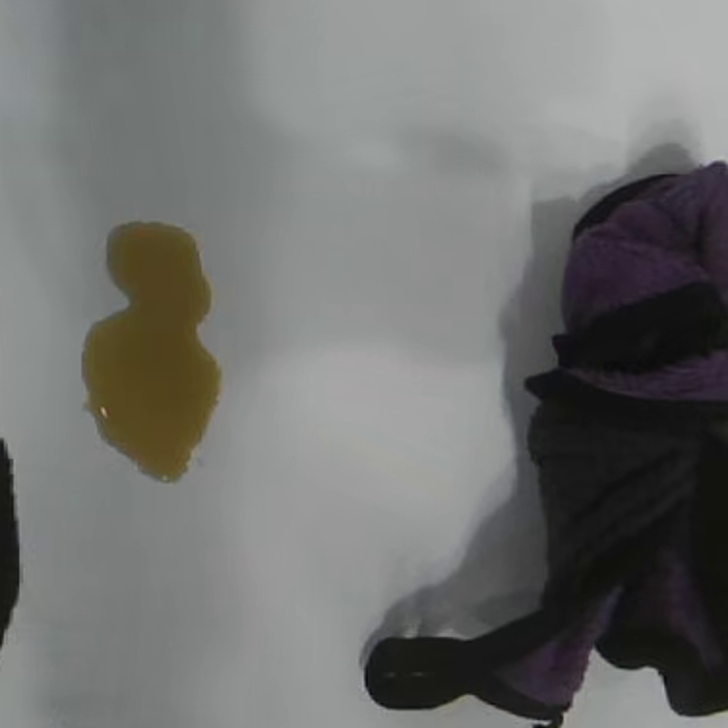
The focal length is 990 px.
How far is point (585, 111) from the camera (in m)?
0.248
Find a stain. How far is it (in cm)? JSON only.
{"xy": [150, 374], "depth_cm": 28.2}
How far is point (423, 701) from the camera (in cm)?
24.7
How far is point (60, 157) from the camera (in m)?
0.293
